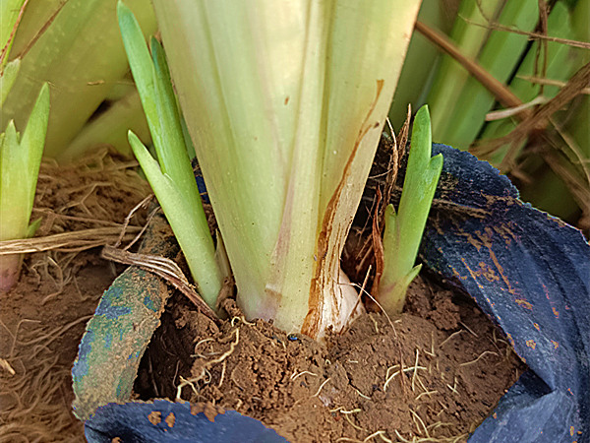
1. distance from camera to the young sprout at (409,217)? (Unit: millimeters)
272 millimeters
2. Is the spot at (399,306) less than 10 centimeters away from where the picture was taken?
no
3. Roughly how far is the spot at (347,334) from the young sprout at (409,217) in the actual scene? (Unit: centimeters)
4.7 centimeters
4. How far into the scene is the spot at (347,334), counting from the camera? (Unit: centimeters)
28.4 centimeters
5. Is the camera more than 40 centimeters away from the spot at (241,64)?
no
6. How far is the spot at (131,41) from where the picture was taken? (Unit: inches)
9.7 inches
